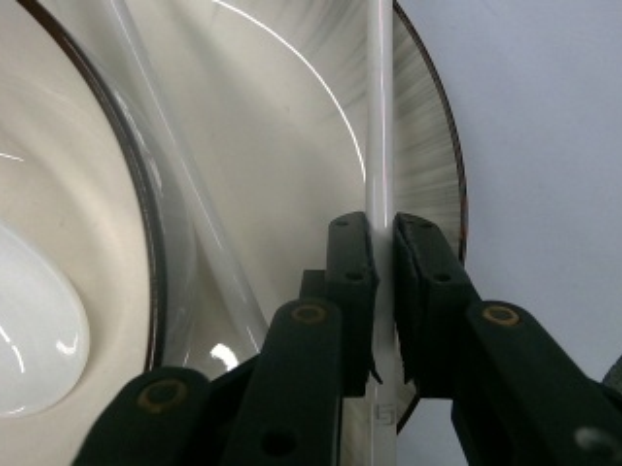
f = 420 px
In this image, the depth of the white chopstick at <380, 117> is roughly 10.1 centimeters.
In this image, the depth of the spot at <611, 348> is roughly 13.7 centimeters.
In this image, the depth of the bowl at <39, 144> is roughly 11.1 centimeters.
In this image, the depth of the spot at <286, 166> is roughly 12.6 centimeters.
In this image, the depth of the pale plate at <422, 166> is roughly 10.6 centimeters.
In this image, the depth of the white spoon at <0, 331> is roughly 10.4 centimeters.
